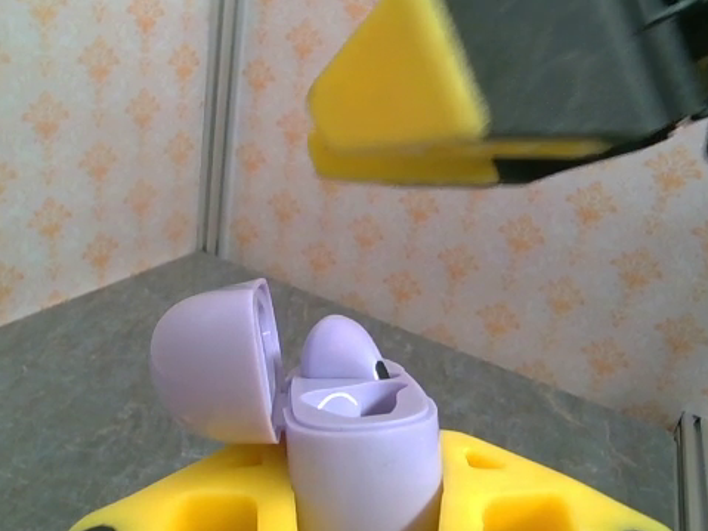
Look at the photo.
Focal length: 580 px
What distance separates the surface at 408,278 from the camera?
82.9 cm

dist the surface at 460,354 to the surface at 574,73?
66.8 cm

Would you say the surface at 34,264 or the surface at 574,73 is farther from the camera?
the surface at 34,264

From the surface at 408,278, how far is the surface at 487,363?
16.5 cm

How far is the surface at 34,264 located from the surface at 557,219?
63.9 cm

